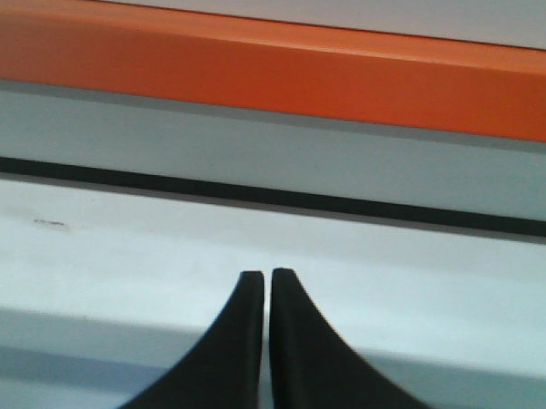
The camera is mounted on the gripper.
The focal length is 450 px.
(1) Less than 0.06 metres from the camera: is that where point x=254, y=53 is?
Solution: No
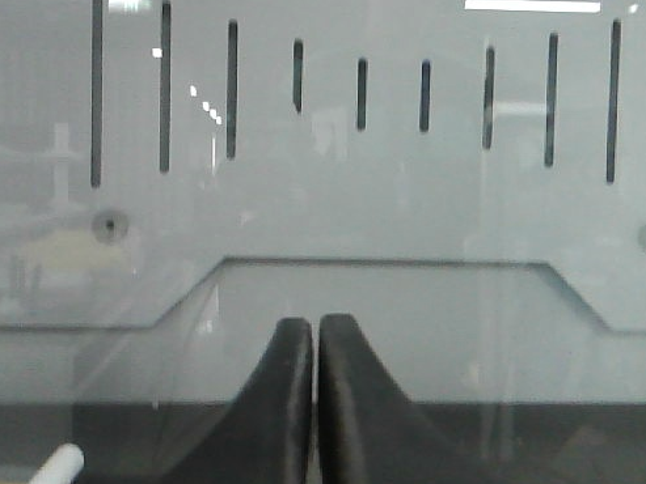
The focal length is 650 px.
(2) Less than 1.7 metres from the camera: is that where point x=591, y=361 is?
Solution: Yes
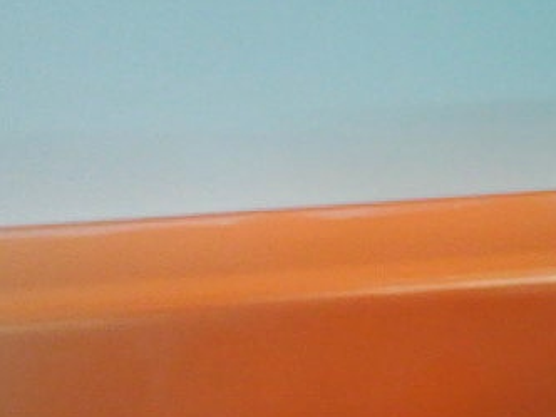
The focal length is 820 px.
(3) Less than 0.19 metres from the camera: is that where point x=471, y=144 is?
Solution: Yes
